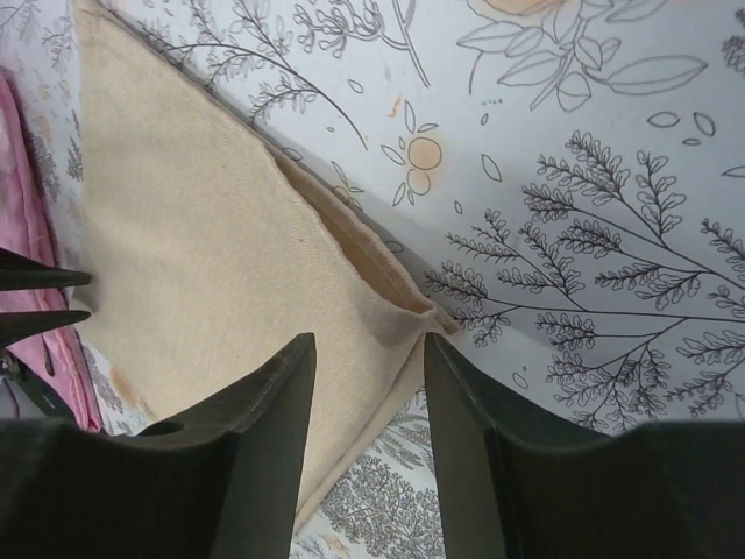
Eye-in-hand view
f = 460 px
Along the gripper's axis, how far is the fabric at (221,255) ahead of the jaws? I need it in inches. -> 3.4 in
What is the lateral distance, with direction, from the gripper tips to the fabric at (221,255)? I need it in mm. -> 79 mm left
